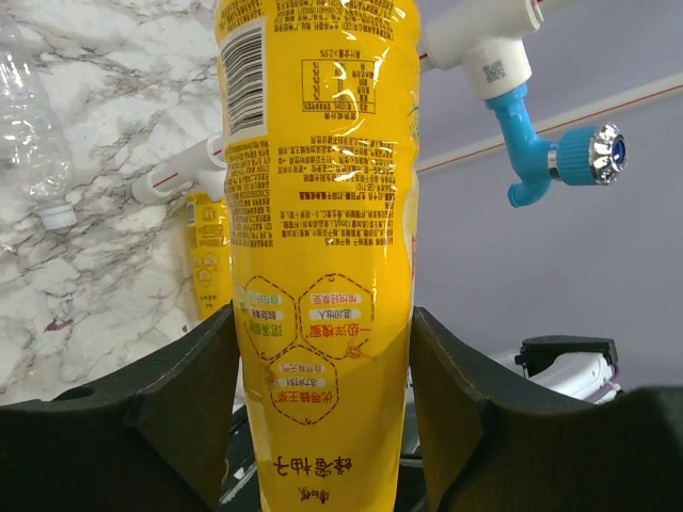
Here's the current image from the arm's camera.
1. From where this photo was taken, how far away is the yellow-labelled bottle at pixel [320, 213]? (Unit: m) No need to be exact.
0.11 m
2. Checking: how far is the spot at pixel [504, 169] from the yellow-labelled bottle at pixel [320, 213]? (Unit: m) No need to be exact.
0.72 m
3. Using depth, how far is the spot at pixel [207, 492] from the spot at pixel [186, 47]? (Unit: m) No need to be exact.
0.68 m
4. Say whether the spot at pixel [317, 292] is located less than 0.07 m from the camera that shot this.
no
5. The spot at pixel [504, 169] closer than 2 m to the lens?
yes
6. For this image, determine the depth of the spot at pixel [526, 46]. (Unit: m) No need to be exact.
0.66 m
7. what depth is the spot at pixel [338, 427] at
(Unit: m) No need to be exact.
0.12 m
